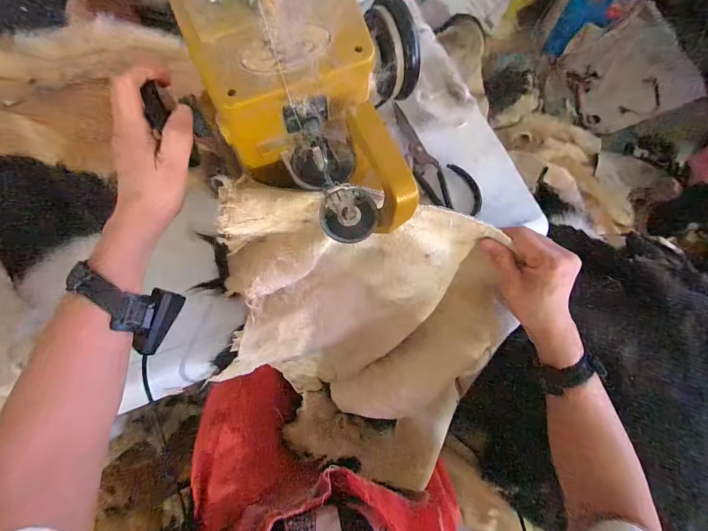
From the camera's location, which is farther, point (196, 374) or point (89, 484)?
point (196, 374)

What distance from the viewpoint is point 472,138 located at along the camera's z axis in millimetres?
526

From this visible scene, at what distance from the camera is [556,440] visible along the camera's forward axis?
391 millimetres

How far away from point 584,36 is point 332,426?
1.73 metres

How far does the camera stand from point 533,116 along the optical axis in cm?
128.5

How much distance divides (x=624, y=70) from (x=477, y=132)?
4.334ft

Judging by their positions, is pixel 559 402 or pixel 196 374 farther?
pixel 196 374

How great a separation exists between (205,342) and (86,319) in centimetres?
15.3

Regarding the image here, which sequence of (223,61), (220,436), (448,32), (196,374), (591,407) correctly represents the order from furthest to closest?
(448,32)
(220,436)
(196,374)
(591,407)
(223,61)

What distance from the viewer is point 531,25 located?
1486mm

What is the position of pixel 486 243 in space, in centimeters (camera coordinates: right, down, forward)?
(14.6, -2.4, 36.4)

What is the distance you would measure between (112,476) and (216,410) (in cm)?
14.6

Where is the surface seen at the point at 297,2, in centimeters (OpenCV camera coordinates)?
(-4.5, -21.1, 26.3)

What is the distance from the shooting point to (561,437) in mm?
386

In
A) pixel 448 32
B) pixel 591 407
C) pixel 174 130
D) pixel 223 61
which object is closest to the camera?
pixel 223 61

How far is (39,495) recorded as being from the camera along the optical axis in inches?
10.10

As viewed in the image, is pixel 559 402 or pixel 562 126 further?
pixel 562 126

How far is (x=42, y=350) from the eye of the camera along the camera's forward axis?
0.27 m

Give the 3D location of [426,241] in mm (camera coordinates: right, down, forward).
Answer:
(78, -26, 354)

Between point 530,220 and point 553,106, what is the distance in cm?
119.5

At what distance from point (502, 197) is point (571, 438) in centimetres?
32.6

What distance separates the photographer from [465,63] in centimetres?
119.1

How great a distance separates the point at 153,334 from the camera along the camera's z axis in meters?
0.35
